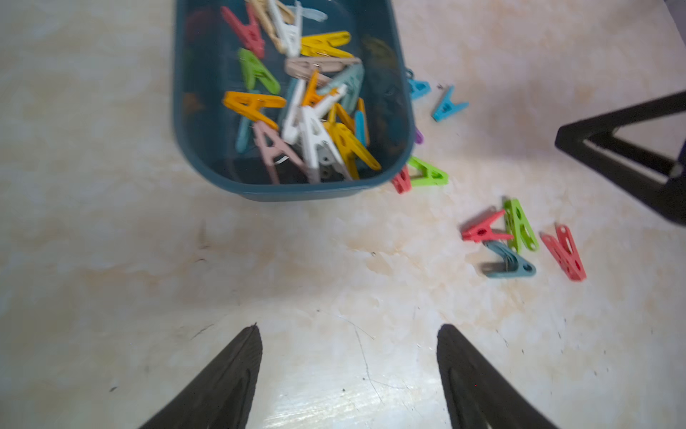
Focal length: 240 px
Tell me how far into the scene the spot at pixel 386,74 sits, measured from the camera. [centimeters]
I'd estimate 21.8 centimeters.
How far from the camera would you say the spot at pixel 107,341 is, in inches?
6.4 inches.
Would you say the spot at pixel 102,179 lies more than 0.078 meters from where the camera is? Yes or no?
yes
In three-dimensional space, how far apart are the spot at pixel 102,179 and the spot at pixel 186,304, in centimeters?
My estimate is 11.0 centimeters.
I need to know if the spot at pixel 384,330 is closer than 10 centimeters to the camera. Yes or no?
no
